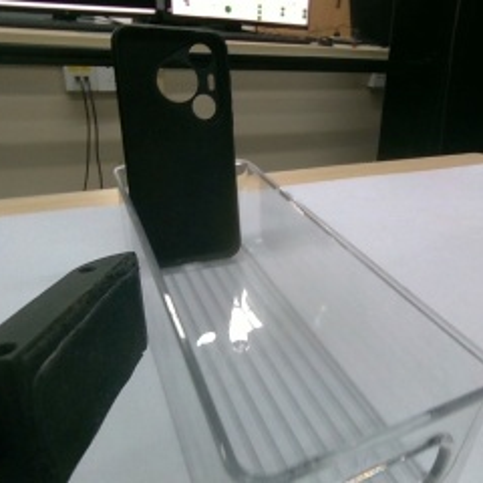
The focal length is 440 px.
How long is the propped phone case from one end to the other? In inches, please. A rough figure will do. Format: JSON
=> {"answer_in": 6}
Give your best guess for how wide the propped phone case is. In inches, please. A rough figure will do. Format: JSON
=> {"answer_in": 3}
